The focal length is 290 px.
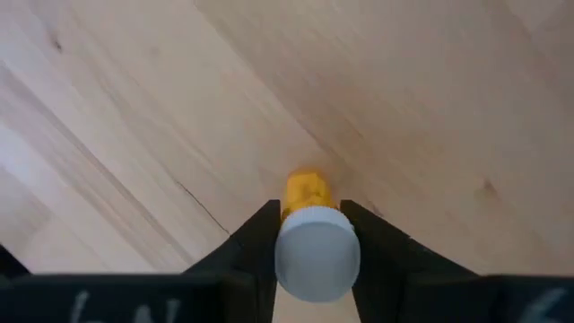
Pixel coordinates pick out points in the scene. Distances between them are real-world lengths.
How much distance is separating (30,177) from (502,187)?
9.29 inches

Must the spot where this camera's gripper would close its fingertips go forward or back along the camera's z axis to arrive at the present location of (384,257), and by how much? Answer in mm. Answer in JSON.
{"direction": "back", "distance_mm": 40}

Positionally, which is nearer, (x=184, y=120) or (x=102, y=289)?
(x=102, y=289)

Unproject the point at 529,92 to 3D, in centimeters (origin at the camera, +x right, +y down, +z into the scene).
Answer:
(10.1, -2.9, 12.0)

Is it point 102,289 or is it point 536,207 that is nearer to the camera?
point 102,289

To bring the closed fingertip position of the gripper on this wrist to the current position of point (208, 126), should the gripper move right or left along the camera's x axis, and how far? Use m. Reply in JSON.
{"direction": "left", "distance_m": 0.047}

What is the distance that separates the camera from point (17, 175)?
157mm

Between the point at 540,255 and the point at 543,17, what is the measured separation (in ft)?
0.34

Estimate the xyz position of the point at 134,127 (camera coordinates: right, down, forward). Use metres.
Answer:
(-0.075, -0.017, 0.143)

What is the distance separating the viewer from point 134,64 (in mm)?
137

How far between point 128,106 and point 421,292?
0.471 ft

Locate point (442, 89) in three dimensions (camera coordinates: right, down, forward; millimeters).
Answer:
(67, -31, 124)

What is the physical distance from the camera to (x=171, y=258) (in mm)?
156

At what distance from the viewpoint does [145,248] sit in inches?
6.18

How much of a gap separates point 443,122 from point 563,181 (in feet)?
0.19

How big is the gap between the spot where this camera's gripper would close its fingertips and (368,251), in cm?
3.4

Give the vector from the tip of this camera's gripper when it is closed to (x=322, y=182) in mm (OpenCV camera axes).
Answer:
(5, -10, 11)

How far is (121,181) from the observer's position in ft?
0.49

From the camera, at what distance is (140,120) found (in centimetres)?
14.2

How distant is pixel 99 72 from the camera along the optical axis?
0.14m

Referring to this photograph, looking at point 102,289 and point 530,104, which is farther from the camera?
point 530,104

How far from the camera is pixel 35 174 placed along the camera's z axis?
0.15 meters

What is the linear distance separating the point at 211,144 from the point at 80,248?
0.10 metres

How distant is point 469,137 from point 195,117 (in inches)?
4.88

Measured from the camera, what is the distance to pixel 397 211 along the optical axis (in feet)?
0.45
